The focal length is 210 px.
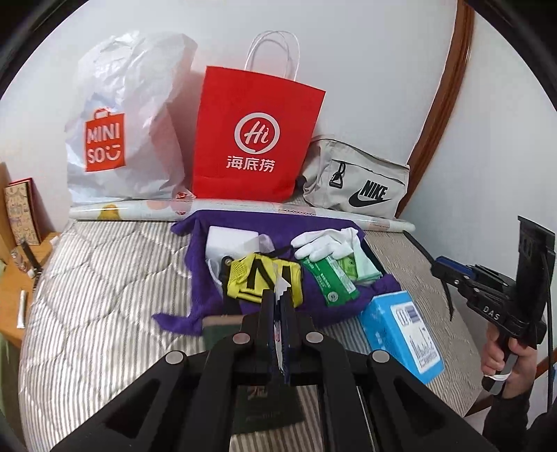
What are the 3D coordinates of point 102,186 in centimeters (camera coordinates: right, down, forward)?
(-29.9, -9.5, 27.1)

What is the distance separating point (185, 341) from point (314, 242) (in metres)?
0.253

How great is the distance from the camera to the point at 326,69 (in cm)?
38.1

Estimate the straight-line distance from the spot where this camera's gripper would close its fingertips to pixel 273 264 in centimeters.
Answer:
17.6

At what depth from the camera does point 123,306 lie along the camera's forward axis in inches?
8.75

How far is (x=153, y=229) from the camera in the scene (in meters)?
0.333

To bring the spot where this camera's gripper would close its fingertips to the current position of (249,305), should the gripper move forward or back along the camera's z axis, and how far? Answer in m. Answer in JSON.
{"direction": "forward", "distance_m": 0.136}

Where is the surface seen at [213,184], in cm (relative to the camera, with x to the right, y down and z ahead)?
(-12.5, -11.7, 41.6)

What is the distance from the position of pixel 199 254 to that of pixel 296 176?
0.921 ft

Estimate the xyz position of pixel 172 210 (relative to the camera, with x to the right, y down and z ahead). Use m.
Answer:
(-0.176, -0.053, 0.336)

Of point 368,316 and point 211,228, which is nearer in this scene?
point 368,316

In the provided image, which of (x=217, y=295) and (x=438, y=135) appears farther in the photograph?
(x=438, y=135)

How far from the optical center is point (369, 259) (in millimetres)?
395

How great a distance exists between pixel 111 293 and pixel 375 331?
38.0 cm

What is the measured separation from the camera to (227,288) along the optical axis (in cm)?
26.2

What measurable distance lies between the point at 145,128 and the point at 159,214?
150mm

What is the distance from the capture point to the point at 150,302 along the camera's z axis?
0.790 ft

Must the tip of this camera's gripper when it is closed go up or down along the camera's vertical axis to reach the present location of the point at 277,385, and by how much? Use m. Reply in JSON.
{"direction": "down", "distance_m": 0.093}

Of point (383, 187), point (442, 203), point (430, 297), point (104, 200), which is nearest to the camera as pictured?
point (104, 200)

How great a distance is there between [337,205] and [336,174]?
74 mm

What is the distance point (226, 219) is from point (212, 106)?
0.672ft

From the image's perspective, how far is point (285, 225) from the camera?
0.400 meters

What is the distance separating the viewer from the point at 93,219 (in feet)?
0.981

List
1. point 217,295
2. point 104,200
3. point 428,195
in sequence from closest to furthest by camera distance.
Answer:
point 217,295 → point 104,200 → point 428,195

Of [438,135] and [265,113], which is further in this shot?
[438,135]

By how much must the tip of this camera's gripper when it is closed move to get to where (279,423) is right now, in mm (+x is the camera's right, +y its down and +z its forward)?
(4, 118, 1)

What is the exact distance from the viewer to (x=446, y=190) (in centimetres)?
54.1
